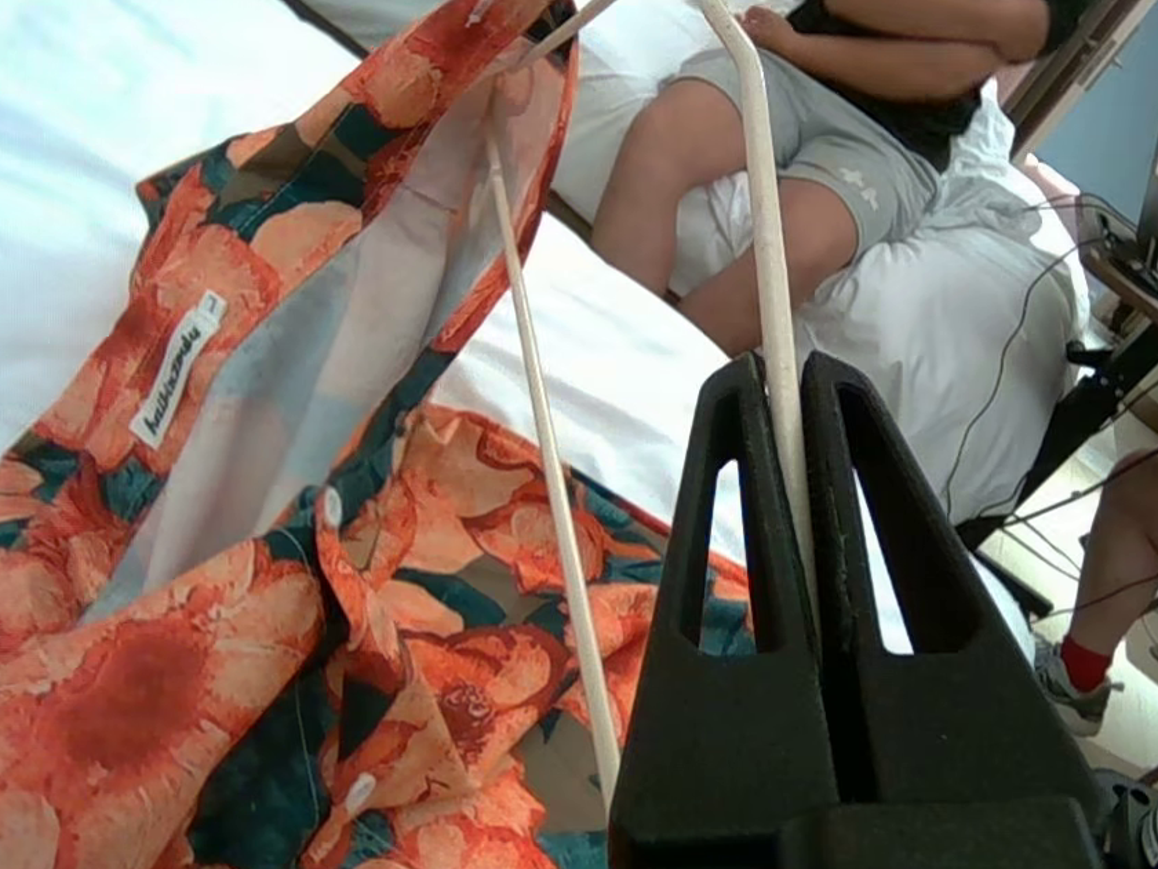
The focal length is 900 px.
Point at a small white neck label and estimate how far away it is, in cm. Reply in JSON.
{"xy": [199, 326], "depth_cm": 31.5}
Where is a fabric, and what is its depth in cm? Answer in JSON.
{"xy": [836, 149], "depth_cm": 129.4}
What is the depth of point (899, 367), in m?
1.22
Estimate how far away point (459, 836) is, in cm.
32.4
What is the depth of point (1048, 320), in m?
1.29
